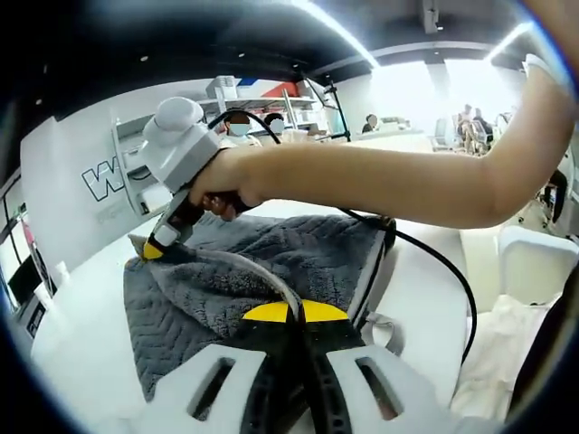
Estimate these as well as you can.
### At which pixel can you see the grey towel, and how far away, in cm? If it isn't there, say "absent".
<271, 262>, 15.4 cm

